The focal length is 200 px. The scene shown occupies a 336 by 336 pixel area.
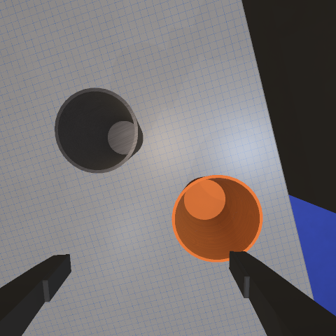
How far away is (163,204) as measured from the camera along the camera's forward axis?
0.287m

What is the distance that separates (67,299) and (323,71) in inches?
30.64

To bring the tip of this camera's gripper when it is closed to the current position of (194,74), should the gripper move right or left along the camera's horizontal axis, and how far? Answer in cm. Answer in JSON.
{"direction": "right", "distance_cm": 4.6}

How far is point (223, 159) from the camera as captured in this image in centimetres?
27.8

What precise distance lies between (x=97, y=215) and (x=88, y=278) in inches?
3.95

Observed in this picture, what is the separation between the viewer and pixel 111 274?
299 mm

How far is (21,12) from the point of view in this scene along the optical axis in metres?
0.267

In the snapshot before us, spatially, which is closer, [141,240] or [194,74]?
[194,74]

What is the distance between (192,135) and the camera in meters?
0.276

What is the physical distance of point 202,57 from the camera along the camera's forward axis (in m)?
0.266

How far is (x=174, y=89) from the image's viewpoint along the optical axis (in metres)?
0.271

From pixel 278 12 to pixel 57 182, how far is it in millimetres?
820

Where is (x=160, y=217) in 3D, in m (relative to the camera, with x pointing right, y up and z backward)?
(-0.012, -0.072, -0.289)

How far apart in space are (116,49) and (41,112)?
13.7 cm

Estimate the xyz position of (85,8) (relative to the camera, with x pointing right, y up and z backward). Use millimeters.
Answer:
(-110, 213, -264)

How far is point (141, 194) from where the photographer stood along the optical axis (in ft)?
0.939

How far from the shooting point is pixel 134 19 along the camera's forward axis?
26.4 cm

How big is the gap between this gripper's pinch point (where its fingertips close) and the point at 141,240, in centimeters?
19.1

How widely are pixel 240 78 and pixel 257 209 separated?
0.575ft

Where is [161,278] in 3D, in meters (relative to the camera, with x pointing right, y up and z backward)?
(-0.010, -0.166, -0.298)

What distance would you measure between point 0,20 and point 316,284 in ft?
4.926
